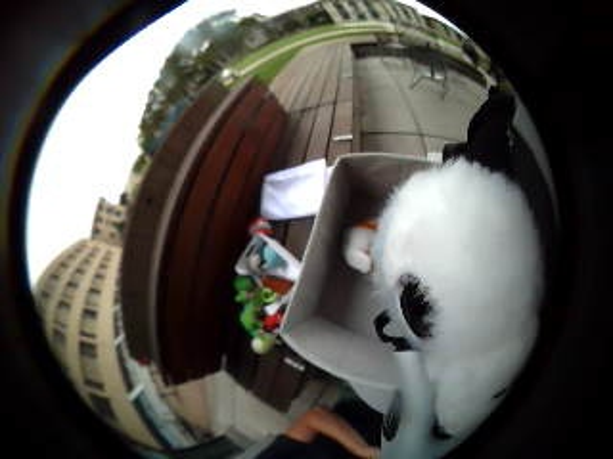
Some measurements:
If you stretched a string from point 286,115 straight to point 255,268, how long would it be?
About 1255 mm
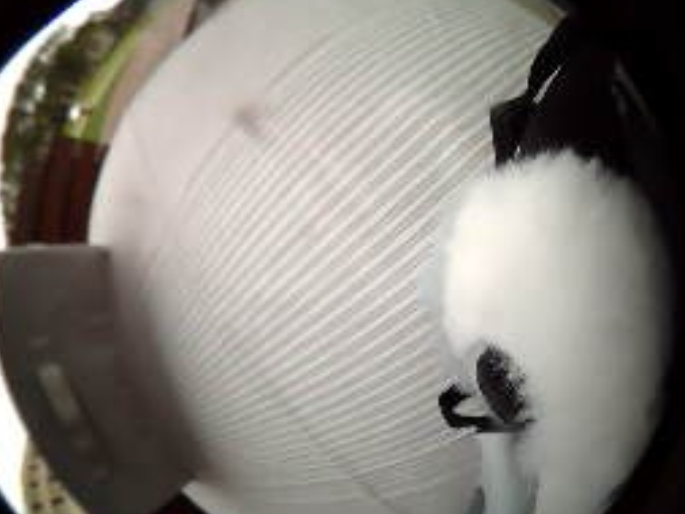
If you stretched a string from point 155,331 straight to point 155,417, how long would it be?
About 117 mm
